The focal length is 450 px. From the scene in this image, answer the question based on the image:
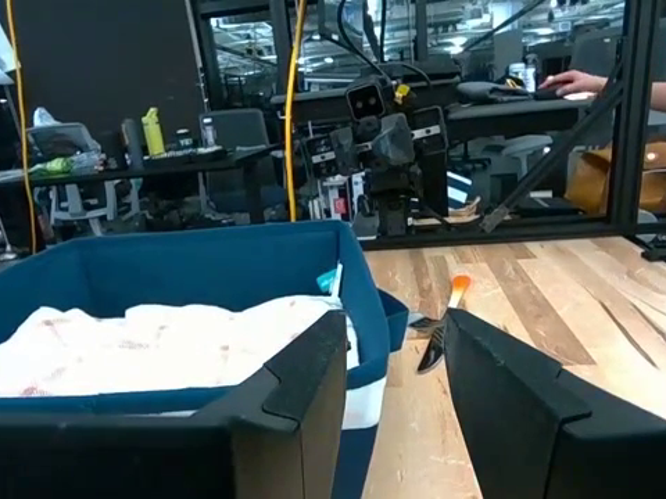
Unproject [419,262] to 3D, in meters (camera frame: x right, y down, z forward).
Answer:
(0.150, 0.023, 0.770)

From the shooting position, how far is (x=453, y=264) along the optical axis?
750 millimetres

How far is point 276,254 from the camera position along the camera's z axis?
1.561ft

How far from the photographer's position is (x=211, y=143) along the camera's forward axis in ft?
8.82

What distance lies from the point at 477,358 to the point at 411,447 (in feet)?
1.02

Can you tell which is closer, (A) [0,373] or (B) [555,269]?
(A) [0,373]

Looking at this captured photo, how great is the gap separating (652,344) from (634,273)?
225 millimetres

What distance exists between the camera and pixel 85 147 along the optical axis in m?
2.94

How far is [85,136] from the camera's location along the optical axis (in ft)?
9.56

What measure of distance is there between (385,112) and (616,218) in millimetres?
528

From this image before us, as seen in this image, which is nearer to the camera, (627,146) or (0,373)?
(0,373)

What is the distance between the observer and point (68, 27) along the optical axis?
285.9 cm

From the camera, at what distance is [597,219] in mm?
864

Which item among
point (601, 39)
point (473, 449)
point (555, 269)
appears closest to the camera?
point (473, 449)

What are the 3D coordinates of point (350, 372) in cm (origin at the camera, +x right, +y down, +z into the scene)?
(0.8, 5.8, 21.2)

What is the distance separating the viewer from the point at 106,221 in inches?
138.71

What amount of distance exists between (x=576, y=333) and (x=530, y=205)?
497 millimetres

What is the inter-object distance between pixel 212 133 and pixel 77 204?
57.77 inches

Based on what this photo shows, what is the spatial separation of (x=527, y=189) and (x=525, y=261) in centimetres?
16.6

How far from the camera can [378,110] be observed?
58.8 cm

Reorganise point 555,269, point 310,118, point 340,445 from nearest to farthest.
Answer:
point 340,445 < point 555,269 < point 310,118

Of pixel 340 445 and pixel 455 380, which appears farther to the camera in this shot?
pixel 340 445

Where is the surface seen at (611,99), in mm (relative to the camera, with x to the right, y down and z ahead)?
(477, -258, 753)
